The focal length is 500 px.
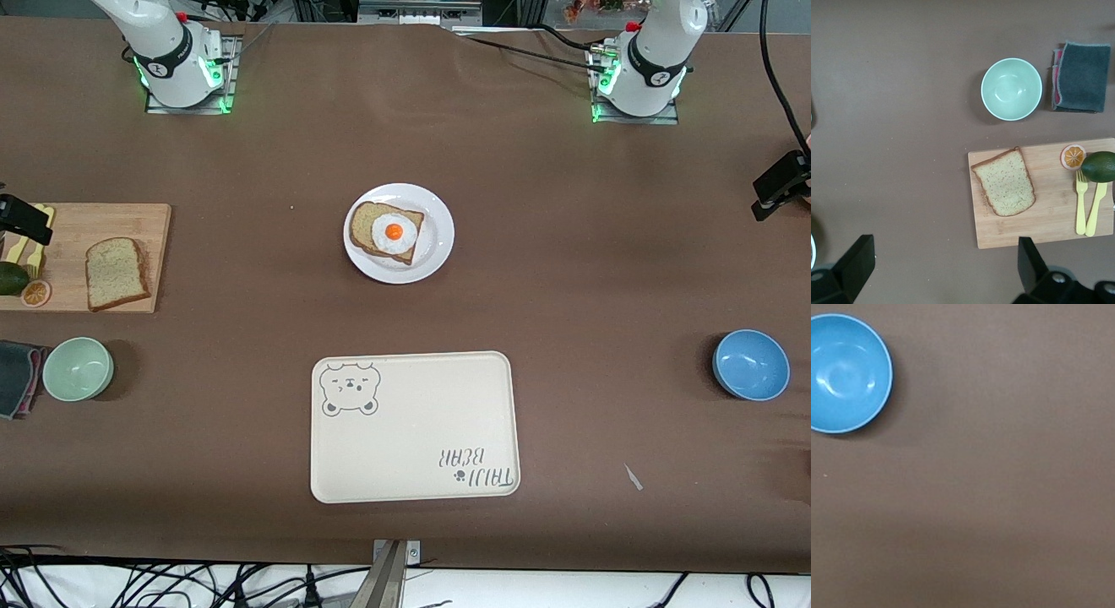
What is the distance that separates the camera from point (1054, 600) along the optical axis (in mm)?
625

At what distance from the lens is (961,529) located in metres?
0.62

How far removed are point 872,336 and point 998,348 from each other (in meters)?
0.15

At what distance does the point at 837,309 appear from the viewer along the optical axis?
610 mm

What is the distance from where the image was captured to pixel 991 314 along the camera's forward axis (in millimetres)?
602

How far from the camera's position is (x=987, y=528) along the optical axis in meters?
0.62

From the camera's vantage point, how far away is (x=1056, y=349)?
60.1 cm

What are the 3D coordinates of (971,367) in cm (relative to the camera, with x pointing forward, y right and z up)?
(60.8, 1.1, 10.9)

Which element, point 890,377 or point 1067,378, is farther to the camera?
point 1067,378

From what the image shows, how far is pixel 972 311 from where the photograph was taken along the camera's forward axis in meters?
0.60

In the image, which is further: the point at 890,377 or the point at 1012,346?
the point at 1012,346

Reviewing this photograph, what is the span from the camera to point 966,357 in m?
0.61

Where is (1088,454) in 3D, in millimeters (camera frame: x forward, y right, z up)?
(609, 157, 3)

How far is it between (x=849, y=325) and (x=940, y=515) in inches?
9.91

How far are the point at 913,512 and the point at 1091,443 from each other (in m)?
0.24

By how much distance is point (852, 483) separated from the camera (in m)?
0.63

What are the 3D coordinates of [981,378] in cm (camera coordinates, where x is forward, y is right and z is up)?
(60.8, 2.3, 9.5)

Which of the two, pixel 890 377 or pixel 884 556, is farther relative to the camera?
pixel 884 556

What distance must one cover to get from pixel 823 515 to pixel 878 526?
2.76 inches

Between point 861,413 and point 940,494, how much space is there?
13.9 cm

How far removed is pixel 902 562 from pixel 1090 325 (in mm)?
377
